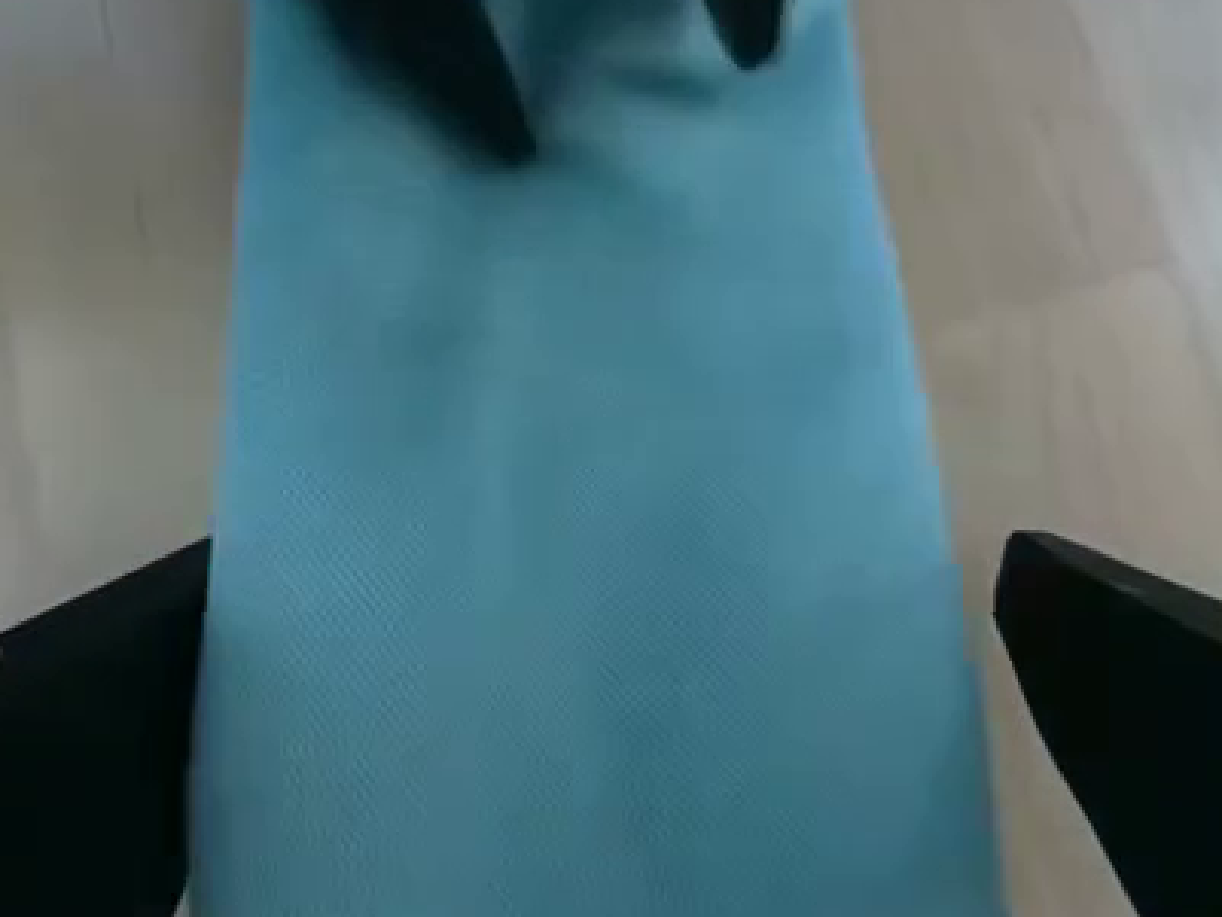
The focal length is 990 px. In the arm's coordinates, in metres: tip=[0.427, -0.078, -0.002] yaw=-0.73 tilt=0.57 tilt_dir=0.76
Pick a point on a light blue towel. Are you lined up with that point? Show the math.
Light blue towel: at (589, 699)
Going straight down, the gripper lands at: (623, 563)
Error right in the picture: about -0.004 m
Error up in the picture: about -0.015 m
Picture right, in the arm's axes = (cos(yaw), sin(yaw)) = (cos(-0.73), sin(-0.73)) = (0.745, -0.667)
Picture up, in the arm's axes = (-sin(yaw), cos(yaw)) = (0.667, 0.745)
Move = error right * picture right + error up * picture up = -0.004 * (0.745, -0.667) + (-0.015) * (0.667, 0.745) = (-0.013, -0.009) m
New position = tip + move = (0.427, -0.078) + (-0.013, -0.009) = (0.414, -0.087) m
Length of the move = sqrt((-0.013)^2 + (-0.009)^2) = 0.016 m
Lined up (within 0.02 m)? 0.016 < 0.02, so yes
